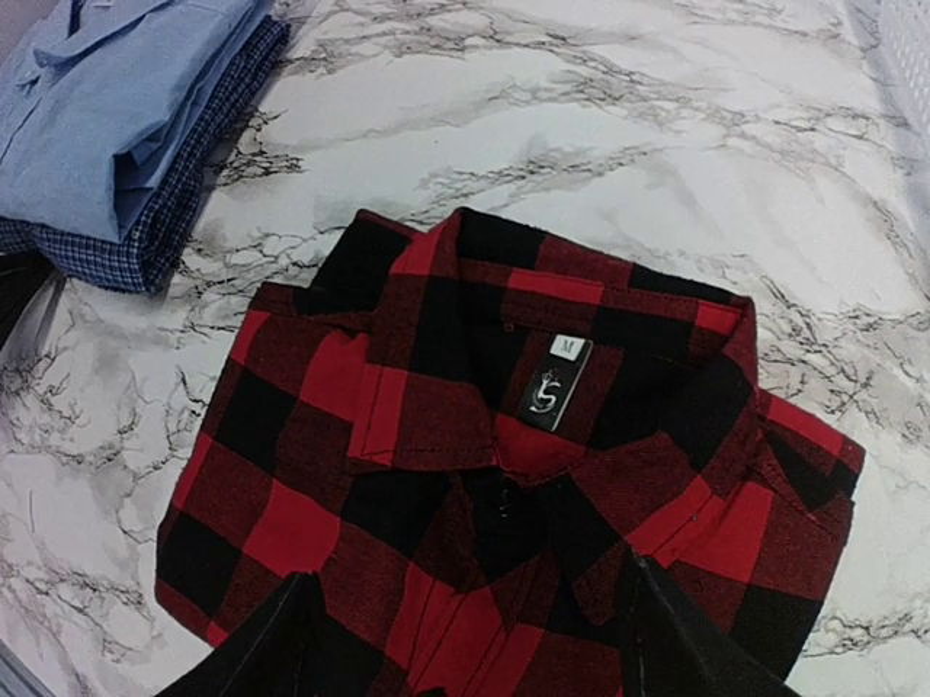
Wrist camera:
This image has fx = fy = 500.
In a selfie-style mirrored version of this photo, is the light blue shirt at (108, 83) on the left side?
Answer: no
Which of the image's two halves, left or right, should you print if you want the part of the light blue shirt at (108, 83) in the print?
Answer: left
